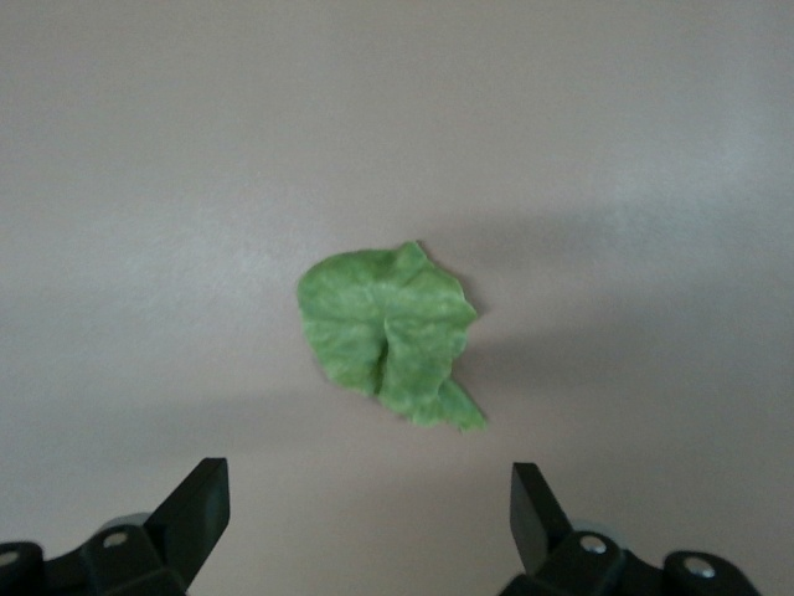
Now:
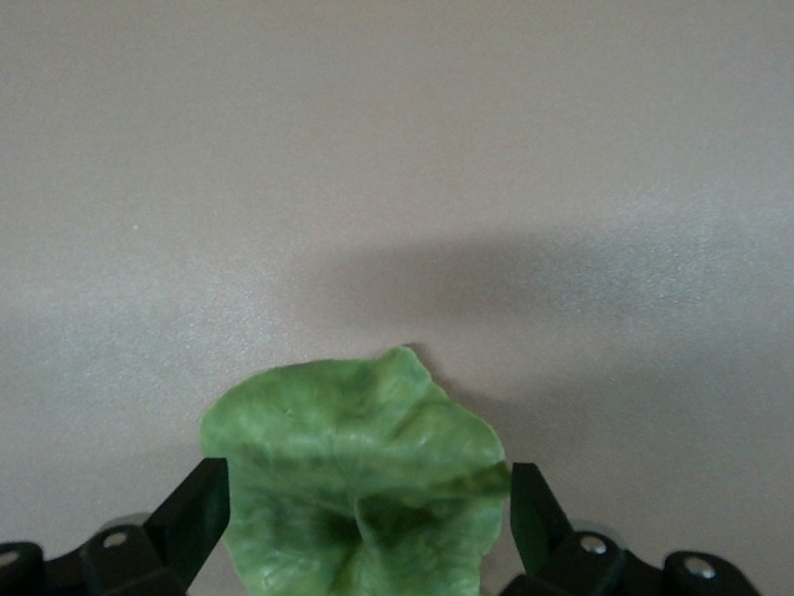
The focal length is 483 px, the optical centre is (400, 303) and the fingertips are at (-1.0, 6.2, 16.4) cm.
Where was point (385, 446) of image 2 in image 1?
[400, 289]
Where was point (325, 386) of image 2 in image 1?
[368, 261]
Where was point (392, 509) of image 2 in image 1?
[405, 325]
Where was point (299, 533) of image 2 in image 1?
[354, 341]
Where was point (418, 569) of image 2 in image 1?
[418, 357]
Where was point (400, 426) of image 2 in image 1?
[408, 279]
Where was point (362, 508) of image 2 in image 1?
[389, 324]
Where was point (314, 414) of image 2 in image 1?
[362, 275]
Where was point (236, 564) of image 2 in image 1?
[318, 360]
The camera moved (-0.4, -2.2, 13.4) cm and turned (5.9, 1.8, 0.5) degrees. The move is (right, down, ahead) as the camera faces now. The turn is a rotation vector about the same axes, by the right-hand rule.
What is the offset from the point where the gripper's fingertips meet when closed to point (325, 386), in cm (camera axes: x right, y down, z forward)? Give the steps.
Match in image 1: (368, 261)
Lens distortion: small
Without the rotation = (368, 261) rotated by (-5.9, -1.8, -0.5) degrees = (353, 311)
Shift in y = 311 - 386 = -75 px
Pixels from centre = 311 - 303 = 8 px
Depth = (focal length × move down - pixels from centre × move ahead) / shift = (483 × (-2.2) - 8 × 13.4) / (-75) = (-1062.6 - 107.2) / (-75) = -1169.8 / (-75) = 15.6 cm
Right of the camera = (x - centre x) × depth / focal length = (325 - 400) × 15.6 / 483 = -2.4 cm
Down from the camera = (y - centre y) × depth / focal length = (386 - 303) × 15.6 / 483 = 2.7 cm
Offset = (right, down, depth) - fingertips = (-2.4, 2.7, 15.6) - (-1.0, 6.2, 16.4) = (-1.4, -3.5, -0.8) cm
Would the fingertips close on that exact spot? no
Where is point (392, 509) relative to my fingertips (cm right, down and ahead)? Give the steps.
Match in image 1: (405, 325)
Lens distortion: small
Without the rotation = (405, 325) rotated by (-5.9, -1.8, -0.5) degrees = (390, 375)
Shift in y = 375 - 509 = -134 px
Pixels from centre = 375 - 303 = 72 px
Depth = (focal length × move down - pixels from centre × move ahead) / shift = (483 × (-2.2) - 72 × 13.4) / (-134) = (-1062.6 - 964.8) / (-134) = -2027.4 / (-134) = 15.1 cm
Right of the camera = (x - centre x) × depth / focal length = (392 - 400) × 15.1 / 483 = -0.3 cm
Down from the camera = (y - centre y) × depth / focal length = (509 - 303) × 15.1 / 483 = 6.4 cm
Offset = (right, down, depth) - fingertips = (-0.3, 6.4, 15.1) - (-1.0, 6.2, 16.4) = (0.7, 0.2, -1.3) cm
Would the fingertips close on that exact spot? yes
